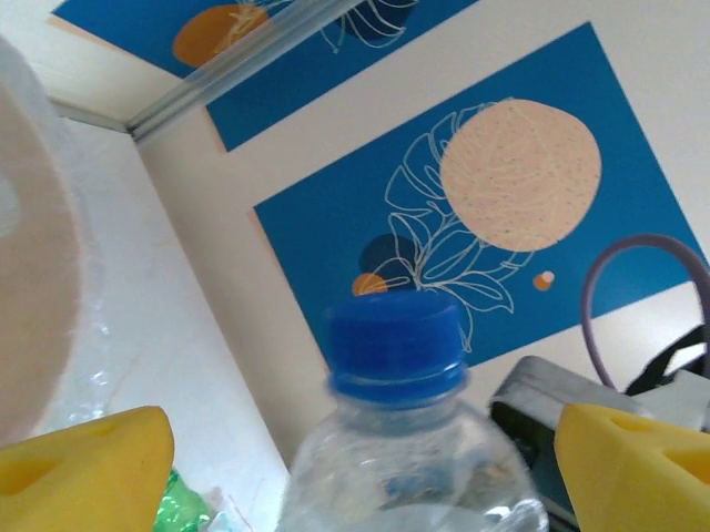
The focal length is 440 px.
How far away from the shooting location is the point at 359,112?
735 mm

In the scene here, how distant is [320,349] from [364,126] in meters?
0.398

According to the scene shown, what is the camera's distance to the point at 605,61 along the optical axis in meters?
0.643

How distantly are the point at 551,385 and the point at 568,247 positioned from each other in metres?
0.612

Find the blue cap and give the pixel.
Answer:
(396,345)

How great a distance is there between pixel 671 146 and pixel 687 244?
146mm

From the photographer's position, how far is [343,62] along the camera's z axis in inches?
28.80

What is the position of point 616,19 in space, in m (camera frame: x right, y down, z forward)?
(0.382, -0.361, 0.633)

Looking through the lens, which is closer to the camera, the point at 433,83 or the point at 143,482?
the point at 143,482

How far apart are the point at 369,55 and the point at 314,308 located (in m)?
0.441

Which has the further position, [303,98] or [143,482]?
[303,98]

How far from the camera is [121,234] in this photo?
0.651 metres

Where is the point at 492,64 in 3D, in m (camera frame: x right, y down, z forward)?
(0.214, -0.315, 0.680)

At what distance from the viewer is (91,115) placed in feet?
2.324

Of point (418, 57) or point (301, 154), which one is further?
point (301, 154)

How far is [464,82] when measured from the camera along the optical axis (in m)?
0.692

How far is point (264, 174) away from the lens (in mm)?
785

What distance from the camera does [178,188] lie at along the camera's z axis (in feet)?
2.714
